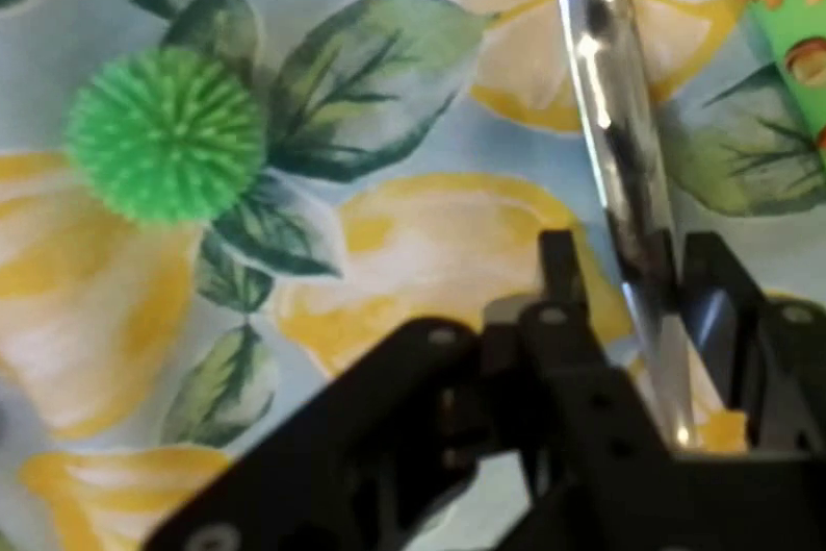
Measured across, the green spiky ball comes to 4.2 centimetres.
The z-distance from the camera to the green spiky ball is 16.6 centimetres.
